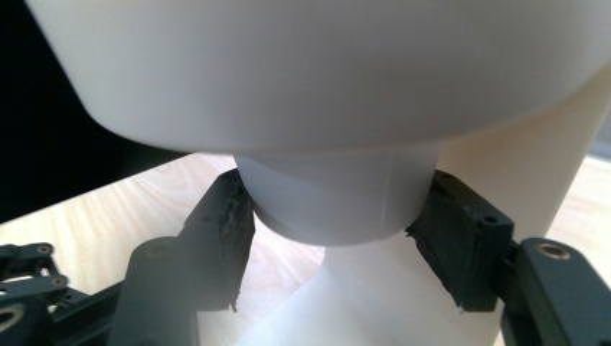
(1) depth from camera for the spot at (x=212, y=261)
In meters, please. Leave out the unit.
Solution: 0.072
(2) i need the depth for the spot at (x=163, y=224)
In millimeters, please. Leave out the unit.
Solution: 291
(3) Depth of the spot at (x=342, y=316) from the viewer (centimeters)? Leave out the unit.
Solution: 19.1
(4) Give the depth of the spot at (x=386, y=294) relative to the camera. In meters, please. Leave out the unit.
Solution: 0.192
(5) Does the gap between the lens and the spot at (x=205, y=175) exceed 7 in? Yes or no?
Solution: yes
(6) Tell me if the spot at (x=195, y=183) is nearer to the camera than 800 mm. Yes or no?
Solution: yes
